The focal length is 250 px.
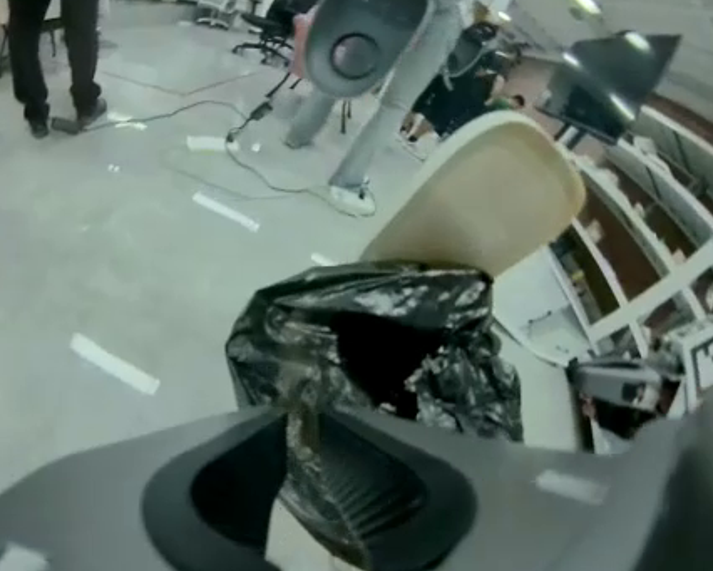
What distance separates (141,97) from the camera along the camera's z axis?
2.802ft

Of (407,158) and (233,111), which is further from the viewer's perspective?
(407,158)

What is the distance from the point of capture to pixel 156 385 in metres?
0.409

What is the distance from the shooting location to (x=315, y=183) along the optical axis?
1.128 m

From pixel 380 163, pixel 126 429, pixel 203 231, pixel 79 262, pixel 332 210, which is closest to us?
pixel 126 429

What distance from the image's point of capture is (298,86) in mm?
1999

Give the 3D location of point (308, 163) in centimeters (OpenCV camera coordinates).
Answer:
(-22.6, -63.3, 121.0)

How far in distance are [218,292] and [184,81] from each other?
5.461ft

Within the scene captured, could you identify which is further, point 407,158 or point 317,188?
point 407,158

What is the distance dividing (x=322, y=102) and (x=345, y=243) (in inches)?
28.83

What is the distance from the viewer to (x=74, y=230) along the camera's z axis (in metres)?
0.423

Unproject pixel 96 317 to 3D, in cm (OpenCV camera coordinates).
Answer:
(-58.7, 7.7, 38.5)

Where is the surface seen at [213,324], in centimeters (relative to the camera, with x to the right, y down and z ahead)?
(-35.0, 9.8, 55.3)

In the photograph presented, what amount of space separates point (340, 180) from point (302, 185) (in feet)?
0.680

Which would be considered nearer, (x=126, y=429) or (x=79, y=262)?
(x=126, y=429)

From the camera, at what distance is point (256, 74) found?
1753 millimetres

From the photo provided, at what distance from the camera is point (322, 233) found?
957 mm

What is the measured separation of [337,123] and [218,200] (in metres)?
1.462

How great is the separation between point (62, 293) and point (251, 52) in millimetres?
3317

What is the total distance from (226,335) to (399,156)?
2005 mm

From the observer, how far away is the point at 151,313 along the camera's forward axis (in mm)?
472

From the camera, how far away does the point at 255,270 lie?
2.314 feet

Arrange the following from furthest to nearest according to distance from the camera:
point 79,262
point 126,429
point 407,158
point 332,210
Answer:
point 407,158 → point 332,210 → point 79,262 → point 126,429
